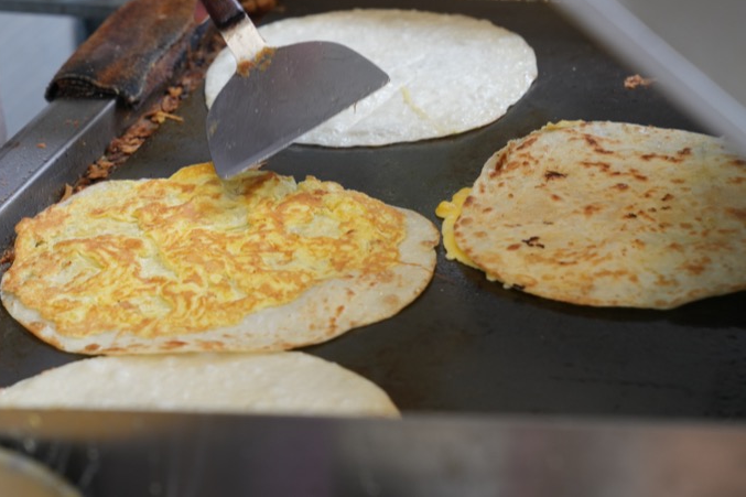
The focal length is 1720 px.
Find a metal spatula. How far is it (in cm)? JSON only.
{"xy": [268, 78], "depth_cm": 109.4}
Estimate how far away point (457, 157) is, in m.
1.13
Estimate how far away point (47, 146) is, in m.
1.13
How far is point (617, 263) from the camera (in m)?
0.98
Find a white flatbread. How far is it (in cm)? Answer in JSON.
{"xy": [201, 385], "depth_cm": 93.5}
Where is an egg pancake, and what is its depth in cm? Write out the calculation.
Pixel: (215, 262)
Endpoints: (3, 276), (433, 252)
Size in pixels = √((433 - 3)² + (276 - 252)²) = 431 px
Real size ≈ 25.6 cm
Distance from the camera = focal length × real size / size in pixels = 1720 × 25.6 / 431 = 102.2 cm
